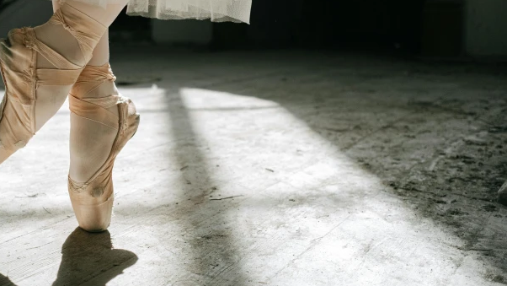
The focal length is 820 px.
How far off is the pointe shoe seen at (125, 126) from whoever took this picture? 1.38 metres.
